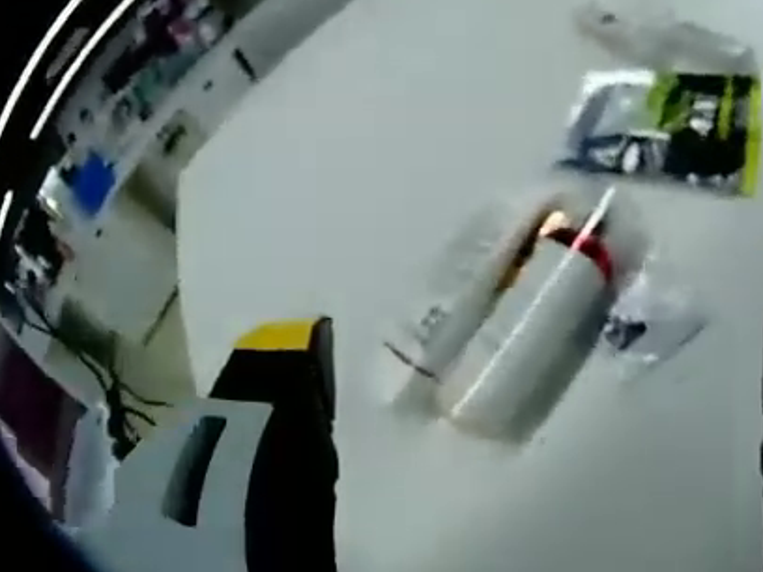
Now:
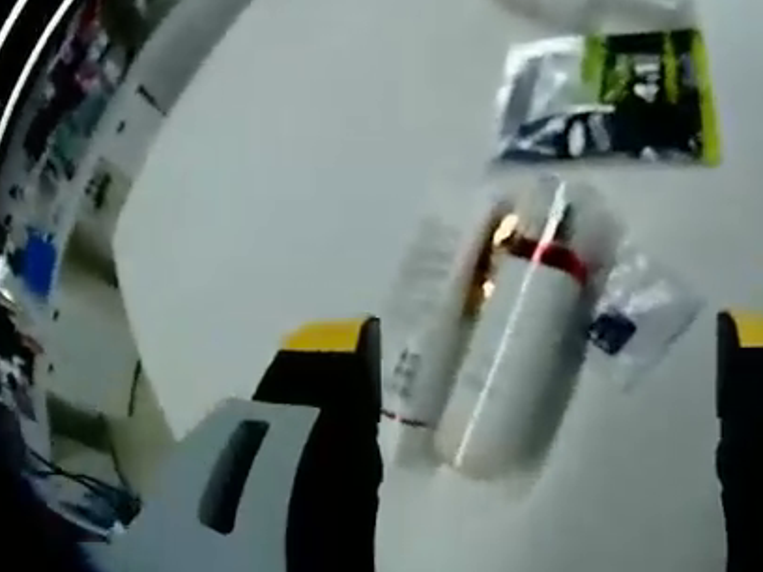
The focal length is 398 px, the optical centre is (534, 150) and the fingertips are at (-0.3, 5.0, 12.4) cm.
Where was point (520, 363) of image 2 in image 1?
[540, 334]
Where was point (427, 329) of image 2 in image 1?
[460, 294]
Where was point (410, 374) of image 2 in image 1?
[434, 328]
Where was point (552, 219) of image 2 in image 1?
[594, 216]
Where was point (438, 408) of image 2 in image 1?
[449, 364]
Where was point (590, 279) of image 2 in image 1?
[614, 279]
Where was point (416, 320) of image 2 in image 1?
[451, 286]
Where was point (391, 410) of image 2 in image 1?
[409, 356]
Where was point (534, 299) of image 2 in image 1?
[566, 281]
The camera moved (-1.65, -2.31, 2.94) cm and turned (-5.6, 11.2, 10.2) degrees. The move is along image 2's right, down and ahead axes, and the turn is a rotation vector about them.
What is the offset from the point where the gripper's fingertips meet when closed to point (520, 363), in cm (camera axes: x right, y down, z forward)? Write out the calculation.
In image 1: (540, 334)
Lens distortion: too large to triangulate
Estimated depth ≈ 17.1 cm
Right of the camera ≈ -0.7 cm
Down from the camera ≈ 10.2 cm
From the fingertips = (right, down, depth) - fingertips = (-0.7, 10.2, 17.1) - (-0.3, 5.0, 12.4) = (-0.4, 5.2, 4.7) cm
Between the fingers? no
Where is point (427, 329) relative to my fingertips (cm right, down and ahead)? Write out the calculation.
In image 1: (460, 294)
Lens distortion: too large to triangulate
Estimated depth ≈ 19.9 cm
Right of the camera ≈ -6.0 cm
Down from the camera ≈ 10.0 cm
From the fingertips = (right, down, depth) - fingertips = (-6.0, 10.0, 19.9) - (-0.3, 5.0, 12.4) = (-5.7, 5.0, 7.5) cm
Between the fingers? no
